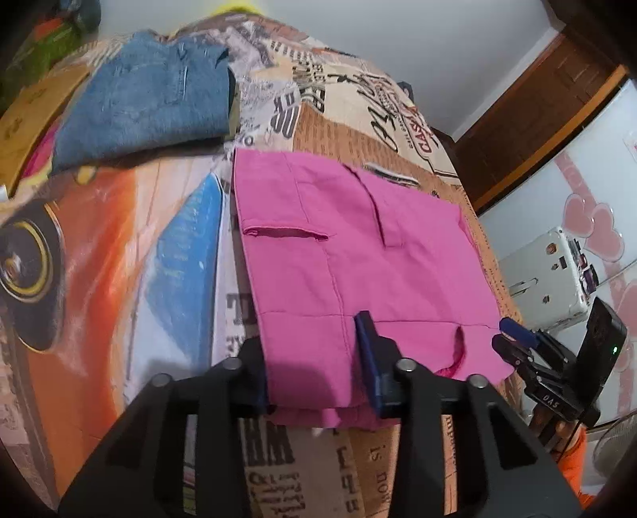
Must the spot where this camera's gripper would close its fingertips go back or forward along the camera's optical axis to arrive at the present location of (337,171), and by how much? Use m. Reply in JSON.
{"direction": "forward", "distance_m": 0.051}

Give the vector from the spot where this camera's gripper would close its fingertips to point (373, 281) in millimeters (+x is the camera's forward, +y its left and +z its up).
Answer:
(10, -32, 20)

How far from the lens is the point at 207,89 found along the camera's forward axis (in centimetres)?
20.8

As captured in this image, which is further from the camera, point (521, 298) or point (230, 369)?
point (521, 298)

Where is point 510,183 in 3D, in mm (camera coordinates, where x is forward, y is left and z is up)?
(996, -1055, 405)

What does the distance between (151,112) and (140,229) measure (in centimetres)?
13.2

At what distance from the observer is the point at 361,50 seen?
3.727 ft

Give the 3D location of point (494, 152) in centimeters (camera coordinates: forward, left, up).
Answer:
(156.6, -151.2, 90.3)

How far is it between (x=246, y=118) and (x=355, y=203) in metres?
0.241

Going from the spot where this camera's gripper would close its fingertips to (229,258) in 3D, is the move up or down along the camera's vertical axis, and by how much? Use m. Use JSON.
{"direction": "up", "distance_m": 0.034}

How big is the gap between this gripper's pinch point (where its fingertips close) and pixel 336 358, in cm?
3.6

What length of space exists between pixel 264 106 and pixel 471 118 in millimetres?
2345

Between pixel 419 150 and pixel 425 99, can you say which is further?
pixel 425 99

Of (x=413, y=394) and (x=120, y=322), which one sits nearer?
(x=413, y=394)

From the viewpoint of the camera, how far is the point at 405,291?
14.7cm

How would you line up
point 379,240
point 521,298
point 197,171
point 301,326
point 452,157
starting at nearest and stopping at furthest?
point 301,326 < point 379,240 < point 197,171 < point 521,298 < point 452,157

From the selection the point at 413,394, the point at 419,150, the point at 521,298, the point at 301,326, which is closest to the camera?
the point at 413,394

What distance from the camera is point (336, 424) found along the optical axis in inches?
3.80

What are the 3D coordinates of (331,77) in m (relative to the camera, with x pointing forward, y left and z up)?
(0.429, -0.025, 0.391)

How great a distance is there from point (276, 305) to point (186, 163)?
0.200 meters

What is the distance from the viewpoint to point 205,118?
0.199 meters

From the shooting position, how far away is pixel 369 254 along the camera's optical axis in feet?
0.499

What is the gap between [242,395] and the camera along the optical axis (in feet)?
0.219

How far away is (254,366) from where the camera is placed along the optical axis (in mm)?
80

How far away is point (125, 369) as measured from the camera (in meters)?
0.094

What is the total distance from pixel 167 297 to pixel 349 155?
0.869 ft

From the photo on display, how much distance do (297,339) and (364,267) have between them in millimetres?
65
